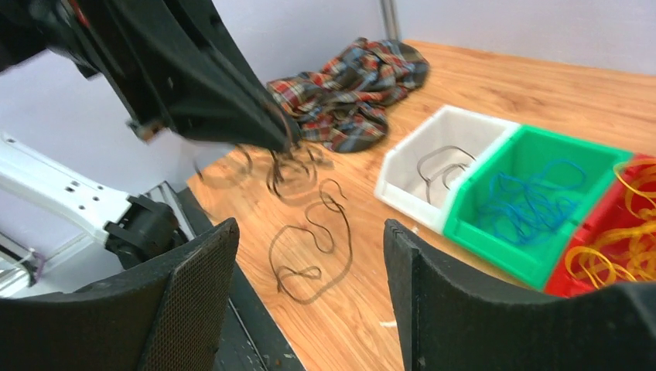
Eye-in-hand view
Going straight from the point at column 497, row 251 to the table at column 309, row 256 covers 25.0 centimeters.
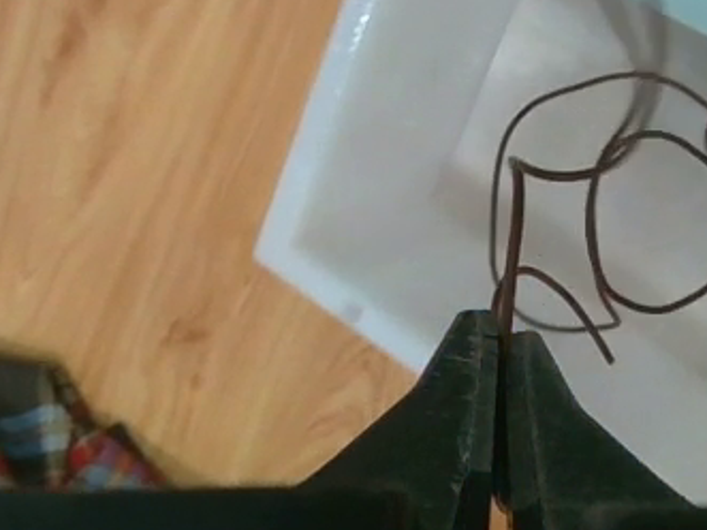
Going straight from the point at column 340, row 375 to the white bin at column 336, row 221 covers 11.0 centimeters.
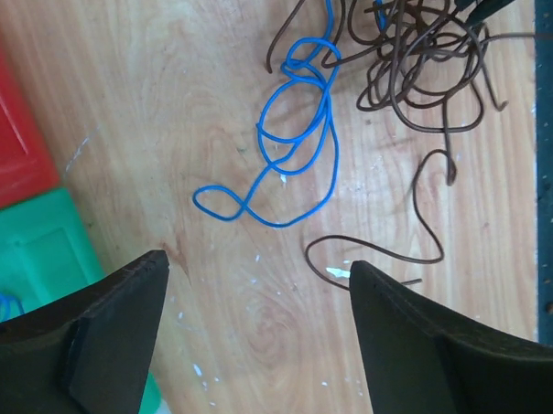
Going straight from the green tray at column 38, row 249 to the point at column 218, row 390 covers 13.8 centimeters.
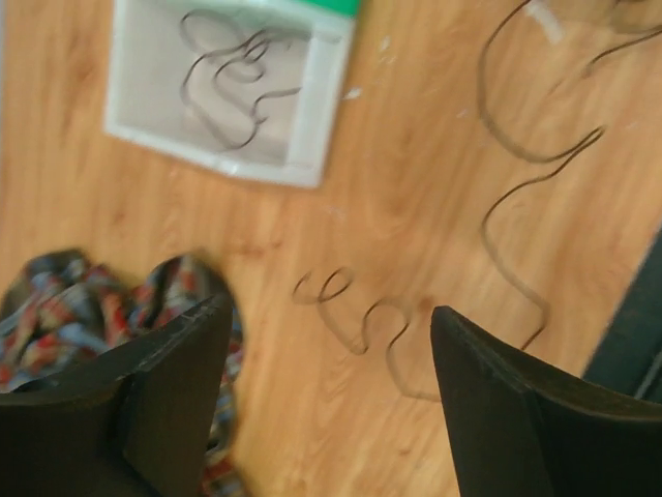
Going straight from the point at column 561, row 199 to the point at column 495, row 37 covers 11.5 centimeters.
